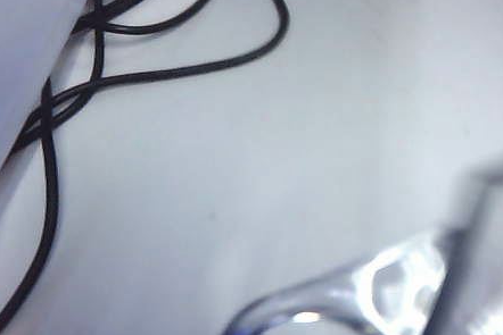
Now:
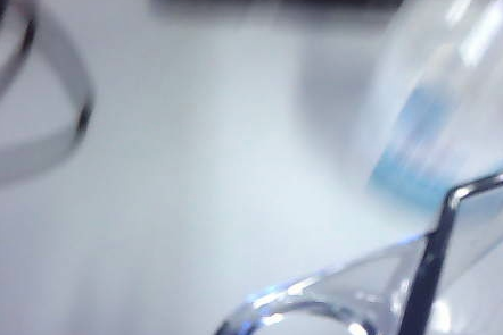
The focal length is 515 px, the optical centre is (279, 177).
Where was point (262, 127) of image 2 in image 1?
[468, 38]
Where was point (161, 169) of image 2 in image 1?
[356, 76]
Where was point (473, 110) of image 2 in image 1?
out of view
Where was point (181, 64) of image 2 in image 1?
out of view
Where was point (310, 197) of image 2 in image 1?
out of view
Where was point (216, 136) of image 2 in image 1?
[416, 46]
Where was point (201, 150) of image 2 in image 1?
[400, 59]
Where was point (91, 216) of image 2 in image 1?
[287, 115]
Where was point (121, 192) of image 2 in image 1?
[316, 95]
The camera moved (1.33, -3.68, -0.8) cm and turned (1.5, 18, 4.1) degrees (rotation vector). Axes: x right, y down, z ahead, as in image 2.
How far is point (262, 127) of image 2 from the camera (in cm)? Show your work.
Match in image 1: (468, 38)
Lens distortion: small
Without the rotation = (468, 38) rotated by (-1.5, -18, -4.1) degrees = (289, 53)
Shift in y = 53 - 127 = -74 px
Pixels from centre = 53 - 177 = -124 px
Depth = (focal length · move down - pixels from centre · move ahead) / shift = (515 · (-3.68) - (-124) · (-0.8)) / (-74) = (-1895.2 - 99.2) / (-74) = -1994.4 / (-74) = 27.0 cm
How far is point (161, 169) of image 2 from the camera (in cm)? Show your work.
Match in image 1: (356, 76)
Lens distortion: small
Without the rotation = (356, 76) rotated by (-1.5, -18, -4.1) degrees = (186, 90)
Shift in y = 90 - 169 = -79 px
Pixels from centre = 90 - 177 = -87 px
Depth = (focal length · move down - pixels from centre · move ahead) / shift = (515 · (-3.68) - (-87) · (-0.8)) / (-79) = (-1895.2 - 69.6) / (-79) = -1964.8 / (-79) = 24.9 cm
